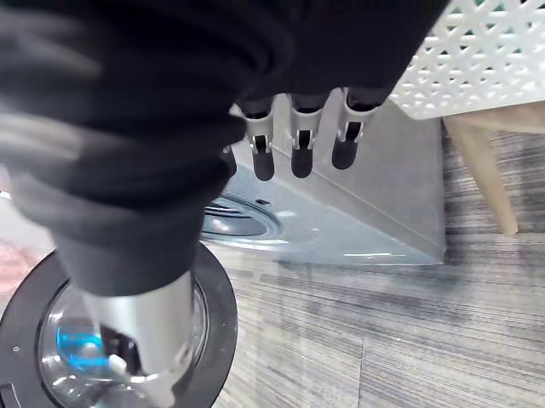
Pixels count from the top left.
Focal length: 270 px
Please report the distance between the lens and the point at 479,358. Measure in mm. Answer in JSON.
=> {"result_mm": 459}
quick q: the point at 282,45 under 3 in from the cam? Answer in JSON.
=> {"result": true}
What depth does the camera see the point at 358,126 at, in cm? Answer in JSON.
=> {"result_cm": 14.1}
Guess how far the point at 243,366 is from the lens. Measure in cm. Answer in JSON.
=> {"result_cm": 94.6}
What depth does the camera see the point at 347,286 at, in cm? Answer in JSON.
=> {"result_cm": 69.2}
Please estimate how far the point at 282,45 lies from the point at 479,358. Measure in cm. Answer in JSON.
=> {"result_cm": 61.4}
